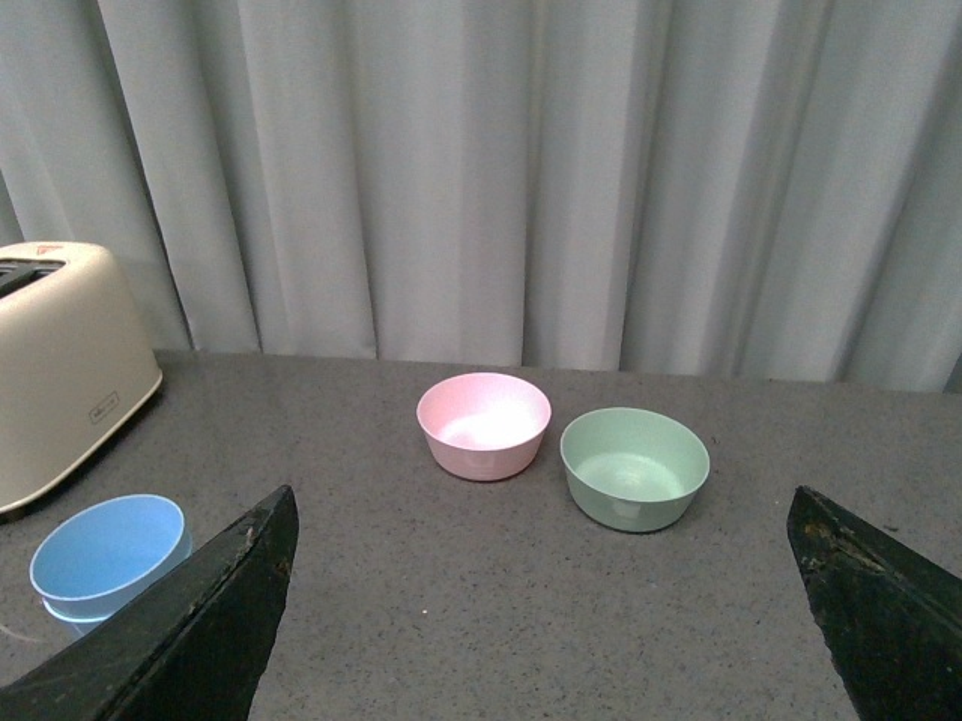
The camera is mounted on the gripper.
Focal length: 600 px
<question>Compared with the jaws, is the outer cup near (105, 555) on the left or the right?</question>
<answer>Left</answer>
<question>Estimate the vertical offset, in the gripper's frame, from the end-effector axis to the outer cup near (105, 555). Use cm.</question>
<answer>21.1cm down</answer>
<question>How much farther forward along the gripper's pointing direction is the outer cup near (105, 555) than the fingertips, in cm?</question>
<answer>18.0cm</answer>
